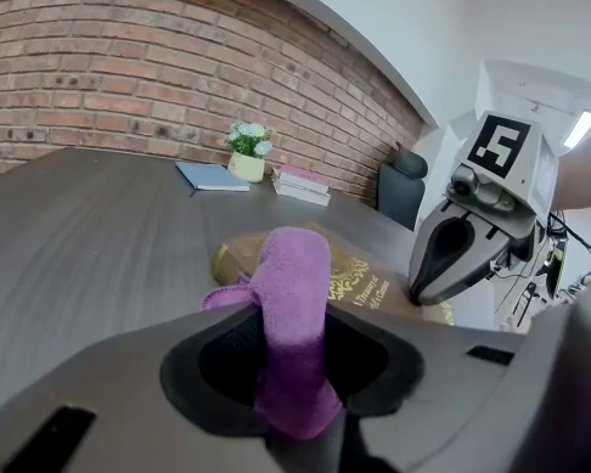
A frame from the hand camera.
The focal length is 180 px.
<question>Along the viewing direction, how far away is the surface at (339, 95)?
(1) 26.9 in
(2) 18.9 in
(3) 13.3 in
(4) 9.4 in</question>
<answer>(1)</answer>
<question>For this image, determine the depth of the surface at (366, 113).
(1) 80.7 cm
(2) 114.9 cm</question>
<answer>(1)</answer>
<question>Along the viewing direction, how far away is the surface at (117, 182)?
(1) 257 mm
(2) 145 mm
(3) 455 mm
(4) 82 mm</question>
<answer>(1)</answer>
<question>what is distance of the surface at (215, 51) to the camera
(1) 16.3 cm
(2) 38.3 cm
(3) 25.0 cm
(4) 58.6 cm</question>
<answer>(2)</answer>
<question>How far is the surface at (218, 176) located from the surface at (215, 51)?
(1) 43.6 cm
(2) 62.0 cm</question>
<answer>(1)</answer>
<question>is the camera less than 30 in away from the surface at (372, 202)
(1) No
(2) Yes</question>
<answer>(1)</answer>
